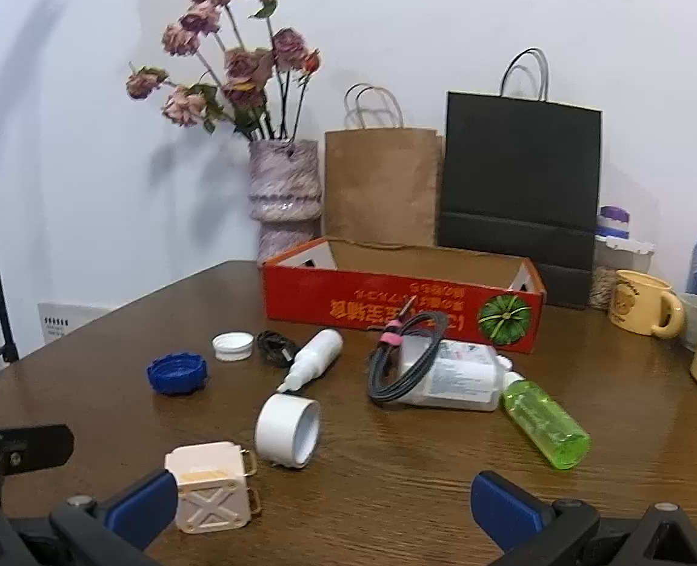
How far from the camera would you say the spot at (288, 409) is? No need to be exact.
Somewhere near 27 cm.
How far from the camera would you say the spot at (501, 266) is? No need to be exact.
Somewhere near 68 cm.
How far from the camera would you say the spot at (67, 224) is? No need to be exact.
Somewhere near 110 cm.
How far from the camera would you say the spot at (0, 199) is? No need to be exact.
Somewhere near 118 cm.
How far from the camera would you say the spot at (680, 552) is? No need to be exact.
Somewhere near 6 cm.
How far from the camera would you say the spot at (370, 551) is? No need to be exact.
Somewhere near 21 cm.
